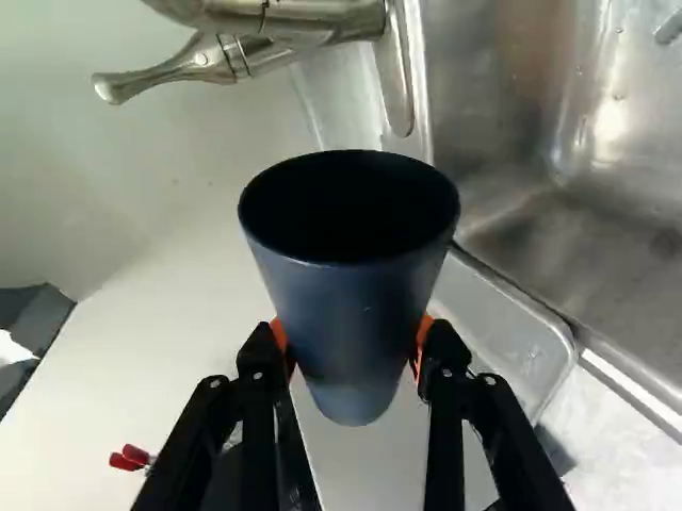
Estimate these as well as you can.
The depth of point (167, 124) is 316 millimetres.
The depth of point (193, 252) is 407 millimetres.
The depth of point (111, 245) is 355 millimetres.
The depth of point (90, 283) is 368 millimetres.
